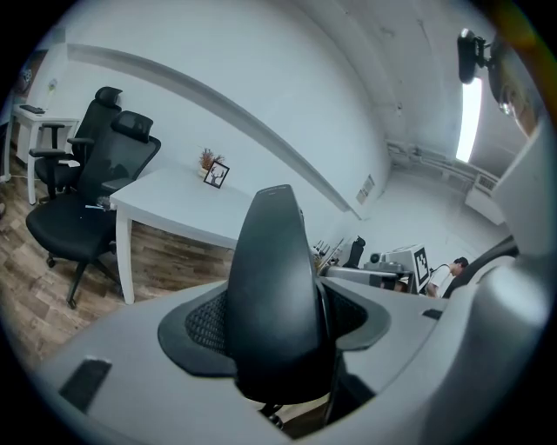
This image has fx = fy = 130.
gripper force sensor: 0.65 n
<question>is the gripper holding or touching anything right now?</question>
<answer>it doesn't look like it's holding anything, though the big dark part in front hides some of the view.</answer>
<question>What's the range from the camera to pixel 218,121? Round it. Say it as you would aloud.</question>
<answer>Ninety-four centimetres</answer>
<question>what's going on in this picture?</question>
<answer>it's a fisheye view of a white-walled room with black mesh office chairs, white tables, a wood-look floor, and a dark gripper-like part in the foreground.</answer>
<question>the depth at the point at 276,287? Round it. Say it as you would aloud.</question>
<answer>Eight centimetres</answer>
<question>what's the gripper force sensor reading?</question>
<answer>it's reading 0.65 n.</answer>
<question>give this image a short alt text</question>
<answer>fisheye view of an office workspace</answer>
